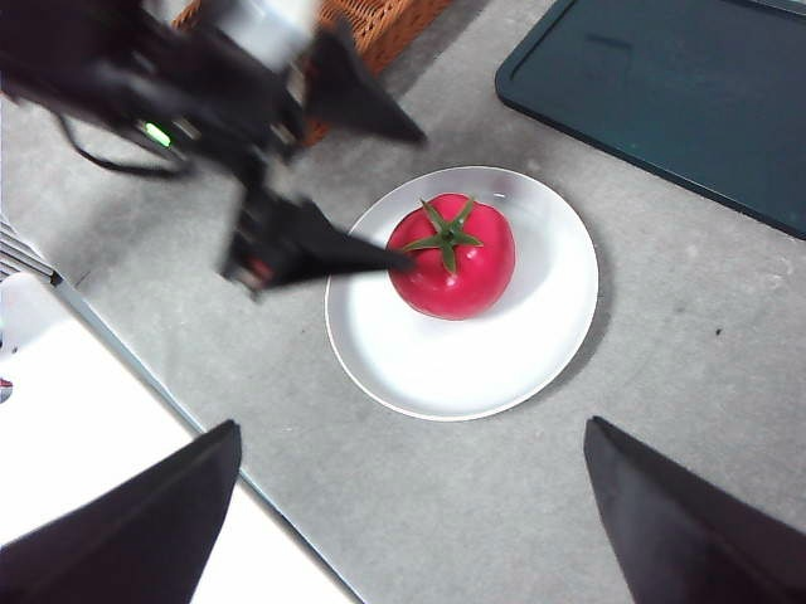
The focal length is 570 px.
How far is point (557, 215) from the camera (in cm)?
38.4
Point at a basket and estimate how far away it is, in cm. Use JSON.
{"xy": [384, 25], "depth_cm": 43.2}
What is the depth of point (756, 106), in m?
0.38
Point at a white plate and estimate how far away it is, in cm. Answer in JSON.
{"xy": [432, 368], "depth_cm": 37.7}
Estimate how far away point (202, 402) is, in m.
0.42
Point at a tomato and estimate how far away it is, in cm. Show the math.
Position in the image: (457, 239)
Endpoints: (395, 229), (507, 284)
Apparent span = sqrt((507 - 395)^2 + (284 - 229)^2) = 125 px
Actual span: about 7.8 cm
Distance = focal length * actual span / apparent span = 570 * 7.8 / 125 = 35.6 cm
